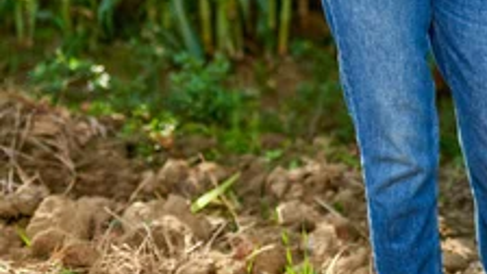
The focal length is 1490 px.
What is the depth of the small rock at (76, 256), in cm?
353.1
